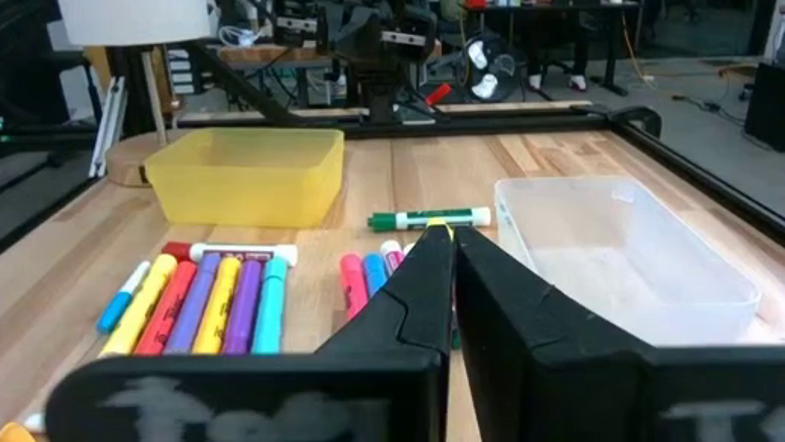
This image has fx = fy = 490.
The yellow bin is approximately 19.2 cm in width.
